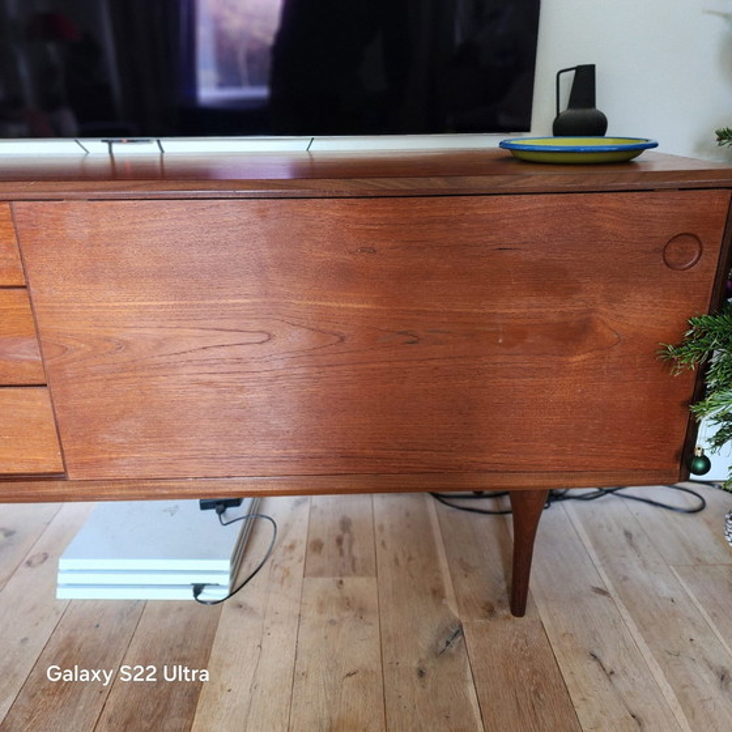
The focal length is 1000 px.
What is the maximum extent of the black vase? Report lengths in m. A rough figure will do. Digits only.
0.1
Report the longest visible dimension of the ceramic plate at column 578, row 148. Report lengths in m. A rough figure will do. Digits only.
0.2
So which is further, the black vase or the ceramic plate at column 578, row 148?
black vase
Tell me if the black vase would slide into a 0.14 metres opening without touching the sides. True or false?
true
